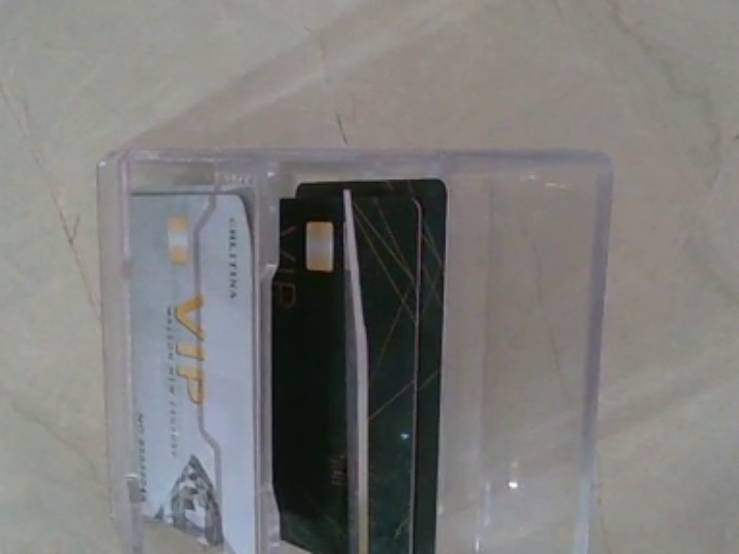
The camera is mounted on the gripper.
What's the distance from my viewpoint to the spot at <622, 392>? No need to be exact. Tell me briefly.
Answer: Measured from the camera, the spot at <622, 392> is 22 centimetres away.
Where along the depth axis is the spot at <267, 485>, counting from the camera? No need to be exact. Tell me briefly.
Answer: The estimated depth of the spot at <267, 485> from the camera is 17 centimetres.
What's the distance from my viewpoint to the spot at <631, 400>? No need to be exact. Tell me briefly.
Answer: The spot at <631, 400> sits 22 centimetres from the camera.
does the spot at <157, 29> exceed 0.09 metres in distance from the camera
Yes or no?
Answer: yes
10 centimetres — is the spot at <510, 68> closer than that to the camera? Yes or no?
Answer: no
